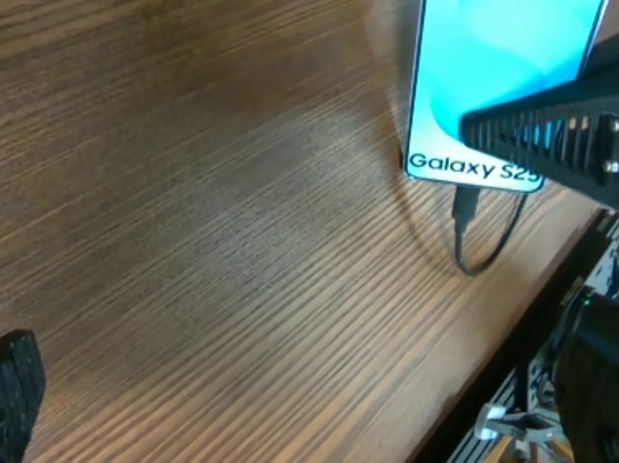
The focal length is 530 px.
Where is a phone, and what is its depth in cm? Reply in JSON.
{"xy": [526, 22], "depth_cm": 21.1}
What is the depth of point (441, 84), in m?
0.234
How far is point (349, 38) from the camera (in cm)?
22.9
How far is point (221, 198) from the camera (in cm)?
19.9
